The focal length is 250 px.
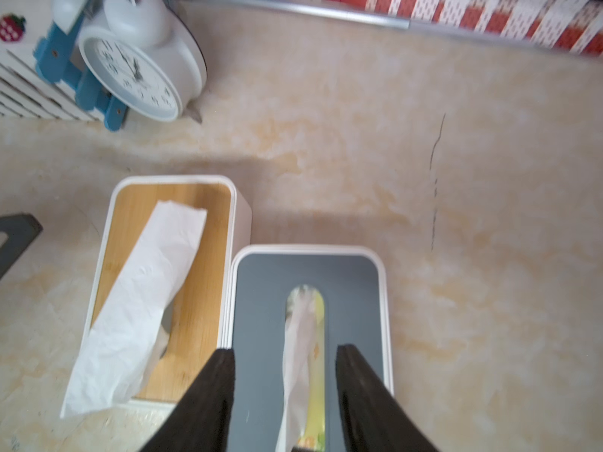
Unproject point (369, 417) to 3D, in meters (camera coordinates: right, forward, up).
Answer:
(0.017, 0.065, -0.044)

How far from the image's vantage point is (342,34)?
1.079 feet

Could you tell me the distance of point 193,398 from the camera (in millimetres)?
66

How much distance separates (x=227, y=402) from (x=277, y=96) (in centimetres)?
30.7

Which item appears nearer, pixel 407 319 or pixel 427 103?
pixel 407 319

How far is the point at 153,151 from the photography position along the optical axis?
305mm

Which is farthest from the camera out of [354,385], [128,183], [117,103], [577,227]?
[117,103]

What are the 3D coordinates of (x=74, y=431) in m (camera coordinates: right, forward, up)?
(-0.227, 0.237, -0.192)

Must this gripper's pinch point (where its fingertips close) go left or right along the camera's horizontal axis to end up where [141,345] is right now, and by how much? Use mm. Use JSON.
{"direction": "left", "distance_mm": 95}

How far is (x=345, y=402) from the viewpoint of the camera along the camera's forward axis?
0.288 ft

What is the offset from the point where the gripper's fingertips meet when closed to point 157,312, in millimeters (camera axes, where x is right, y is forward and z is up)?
(-87, 63, -3)

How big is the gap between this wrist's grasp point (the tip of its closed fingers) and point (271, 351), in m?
0.102

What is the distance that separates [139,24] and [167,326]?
0.759 ft

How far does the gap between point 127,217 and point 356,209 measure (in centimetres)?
22.6

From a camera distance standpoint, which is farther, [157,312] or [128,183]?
[128,183]

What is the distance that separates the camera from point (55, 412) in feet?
0.793

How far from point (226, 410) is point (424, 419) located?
0.712ft

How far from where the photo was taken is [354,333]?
0.191 metres

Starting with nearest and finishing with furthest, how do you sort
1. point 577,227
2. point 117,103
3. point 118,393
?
point 118,393 < point 577,227 < point 117,103

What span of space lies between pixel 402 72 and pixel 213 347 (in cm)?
34.2

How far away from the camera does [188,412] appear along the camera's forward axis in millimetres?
62

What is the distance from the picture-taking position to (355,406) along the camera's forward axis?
77 millimetres

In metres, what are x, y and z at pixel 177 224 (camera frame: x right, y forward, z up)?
(-0.093, 0.181, 0.001)

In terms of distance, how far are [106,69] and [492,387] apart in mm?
477

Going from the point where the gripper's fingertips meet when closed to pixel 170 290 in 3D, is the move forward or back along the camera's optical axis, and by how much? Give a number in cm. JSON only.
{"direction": "forward", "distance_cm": 6.8}

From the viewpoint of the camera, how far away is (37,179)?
306mm

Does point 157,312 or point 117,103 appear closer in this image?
point 157,312
